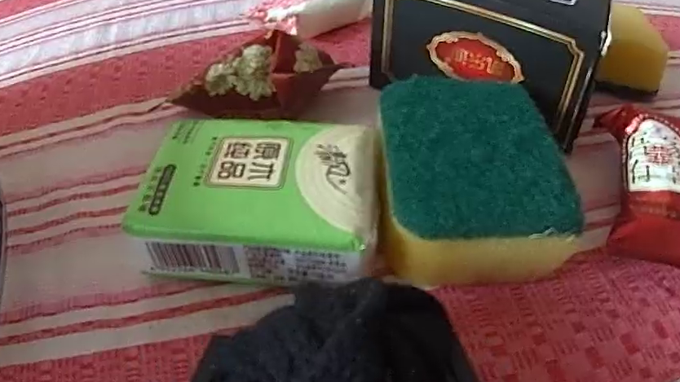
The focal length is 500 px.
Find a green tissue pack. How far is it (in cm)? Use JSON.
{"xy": [271, 201], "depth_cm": 12.8}
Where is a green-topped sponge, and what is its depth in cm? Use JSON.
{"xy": [479, 198], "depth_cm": 12.3}
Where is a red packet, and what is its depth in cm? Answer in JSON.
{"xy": [674, 216], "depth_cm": 13.0}
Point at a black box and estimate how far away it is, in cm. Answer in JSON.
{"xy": [457, 14], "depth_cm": 16.1}
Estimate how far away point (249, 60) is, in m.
0.17
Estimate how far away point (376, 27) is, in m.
0.18
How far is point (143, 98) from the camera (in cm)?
20.4
